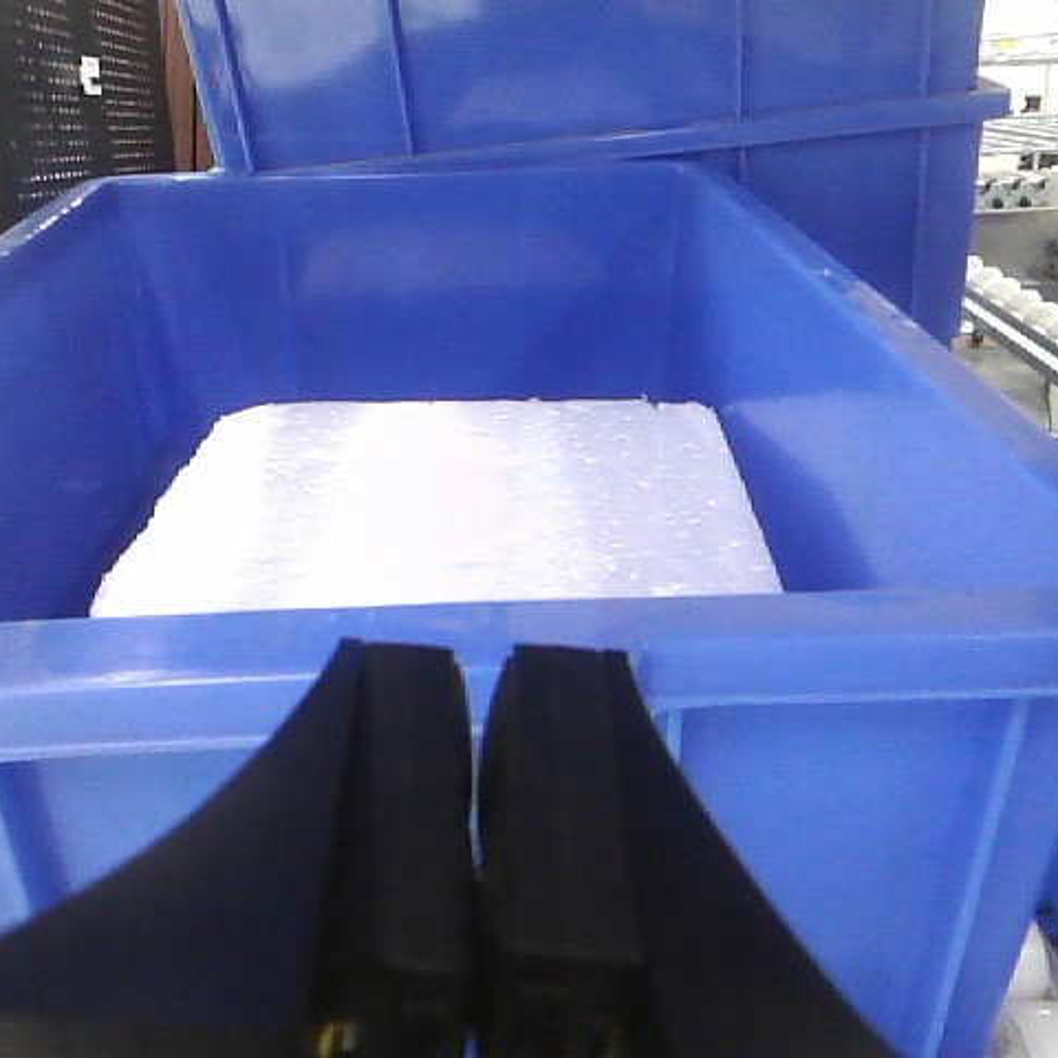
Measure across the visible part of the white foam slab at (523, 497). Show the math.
Actual size: about 24.9 cm
Edges: (153, 511), (746, 490)
Apparent size = sqrt((746 - 153)^2 + (511 - 490)^2) = 593 px
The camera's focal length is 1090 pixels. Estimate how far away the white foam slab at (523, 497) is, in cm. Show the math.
Distance from the camera = focal length * actual size / apparent size = 1090 * 24.9 / 593 = 45.8 cm
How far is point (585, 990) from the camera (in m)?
0.075
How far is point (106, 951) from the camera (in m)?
0.065
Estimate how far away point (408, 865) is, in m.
0.085
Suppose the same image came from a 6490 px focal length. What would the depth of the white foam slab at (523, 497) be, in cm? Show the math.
Distance from the camera = focal length * actual size / apparent size = 6490 * 24.9 / 593 = 272.5 cm
